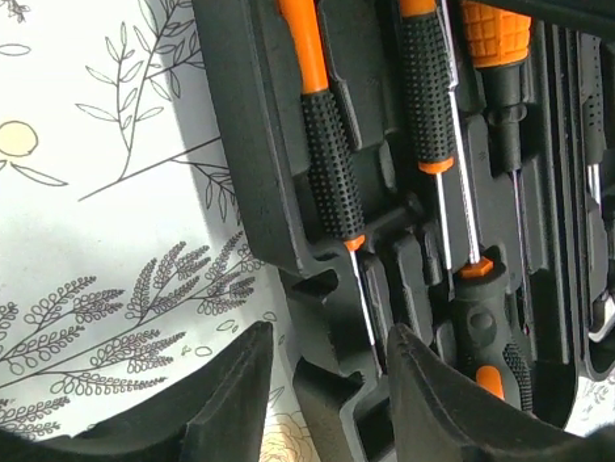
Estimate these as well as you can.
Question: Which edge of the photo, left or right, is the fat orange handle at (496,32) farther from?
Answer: Left

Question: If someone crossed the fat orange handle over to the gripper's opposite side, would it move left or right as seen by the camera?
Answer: Left

